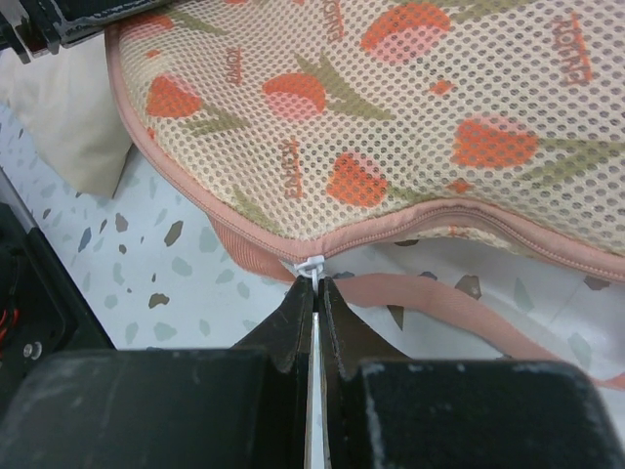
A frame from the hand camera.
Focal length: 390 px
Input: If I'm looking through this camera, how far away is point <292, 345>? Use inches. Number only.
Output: 3.3
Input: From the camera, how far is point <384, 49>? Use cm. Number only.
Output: 13.6
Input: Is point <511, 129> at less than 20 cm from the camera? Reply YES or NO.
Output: YES
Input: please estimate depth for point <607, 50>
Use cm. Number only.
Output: 11.3
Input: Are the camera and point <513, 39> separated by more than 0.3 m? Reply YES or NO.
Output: NO
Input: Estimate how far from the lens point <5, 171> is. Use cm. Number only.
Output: 40.9
